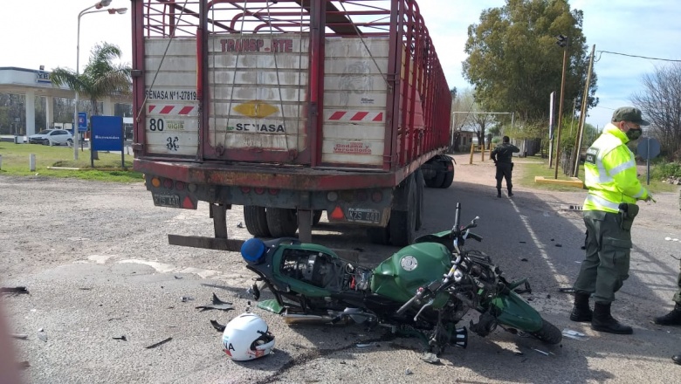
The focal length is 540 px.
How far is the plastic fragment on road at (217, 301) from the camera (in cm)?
511.7
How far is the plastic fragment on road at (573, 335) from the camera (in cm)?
474.2
